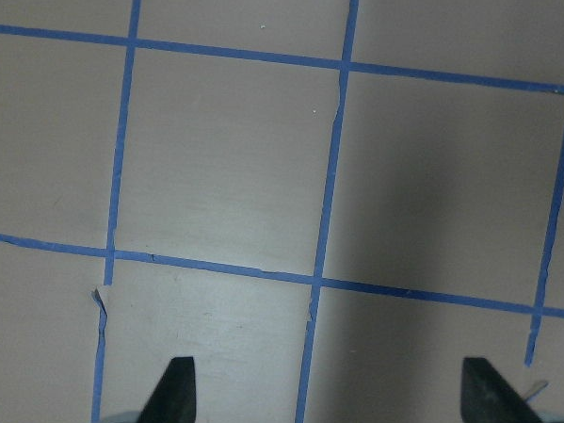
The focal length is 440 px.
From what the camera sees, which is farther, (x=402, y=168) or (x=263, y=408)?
(x=263, y=408)

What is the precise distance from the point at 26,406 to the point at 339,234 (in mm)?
436

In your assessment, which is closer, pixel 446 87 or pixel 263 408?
pixel 446 87

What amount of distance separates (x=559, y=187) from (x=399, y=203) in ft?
0.555

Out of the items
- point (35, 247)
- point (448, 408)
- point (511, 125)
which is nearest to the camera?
point (511, 125)

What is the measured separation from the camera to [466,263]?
0.473 metres

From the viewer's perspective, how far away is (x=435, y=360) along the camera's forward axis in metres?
0.484

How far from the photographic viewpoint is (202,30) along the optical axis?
482mm

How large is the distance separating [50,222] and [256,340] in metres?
0.278

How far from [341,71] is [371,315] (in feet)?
0.891

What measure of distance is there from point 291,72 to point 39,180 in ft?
1.045

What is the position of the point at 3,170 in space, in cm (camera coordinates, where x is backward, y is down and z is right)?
(-51.8, -4.9, -32.7)

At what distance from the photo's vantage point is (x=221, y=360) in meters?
0.510

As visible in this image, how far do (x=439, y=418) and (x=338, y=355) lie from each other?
134 mm

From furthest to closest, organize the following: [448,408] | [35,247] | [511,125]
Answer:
[35,247] > [448,408] > [511,125]

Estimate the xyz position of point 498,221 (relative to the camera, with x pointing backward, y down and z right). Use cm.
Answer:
(-46.6, 1.1, 23.5)

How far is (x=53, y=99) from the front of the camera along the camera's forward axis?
50.5cm

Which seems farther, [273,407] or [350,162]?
[273,407]

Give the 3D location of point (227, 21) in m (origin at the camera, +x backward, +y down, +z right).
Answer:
(-0.478, -0.209, -0.060)

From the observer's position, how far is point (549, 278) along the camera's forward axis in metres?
0.465

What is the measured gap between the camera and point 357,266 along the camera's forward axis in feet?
1.591

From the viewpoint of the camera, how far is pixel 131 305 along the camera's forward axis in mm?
516

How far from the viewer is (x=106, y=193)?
508 mm
